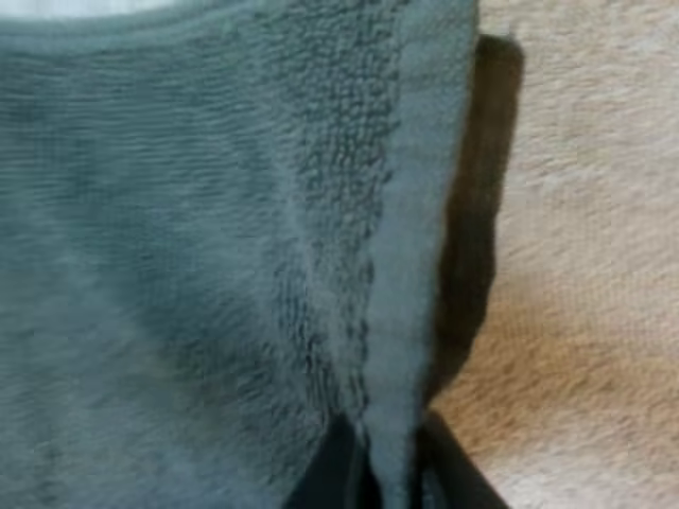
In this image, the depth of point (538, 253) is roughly 17.8 centimeters.
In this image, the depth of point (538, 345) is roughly 18.5 centimeters.
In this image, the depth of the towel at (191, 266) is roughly 15.4 centimeters.
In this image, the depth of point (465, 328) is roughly 15.4 centimeters.
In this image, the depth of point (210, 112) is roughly 14.8 centimeters.
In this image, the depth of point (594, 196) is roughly 17.7 centimeters.
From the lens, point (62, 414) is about 16.1 centimeters away.
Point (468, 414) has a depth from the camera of 15.9 centimeters.
